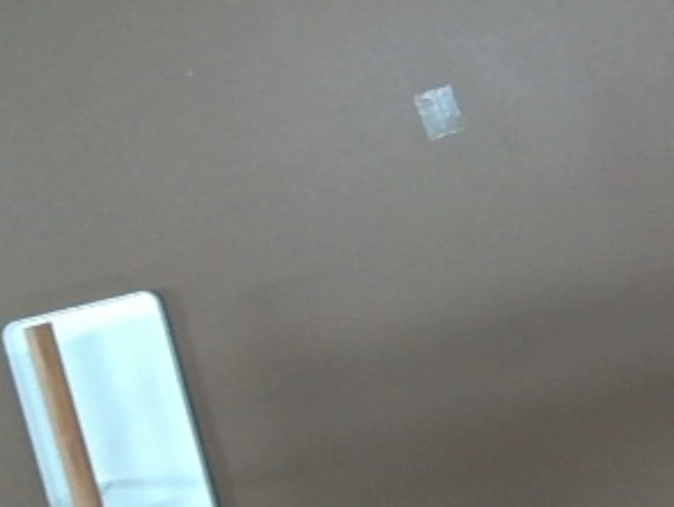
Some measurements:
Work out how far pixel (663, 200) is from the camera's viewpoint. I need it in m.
0.54 m from the camera.
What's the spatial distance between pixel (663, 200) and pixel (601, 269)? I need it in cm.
Straight line: 6 cm.
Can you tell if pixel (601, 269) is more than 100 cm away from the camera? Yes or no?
no
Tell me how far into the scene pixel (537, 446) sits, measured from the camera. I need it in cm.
57 cm.
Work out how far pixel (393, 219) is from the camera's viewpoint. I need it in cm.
Maybe 57 cm.
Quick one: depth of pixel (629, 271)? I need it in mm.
About 549 mm from the camera.
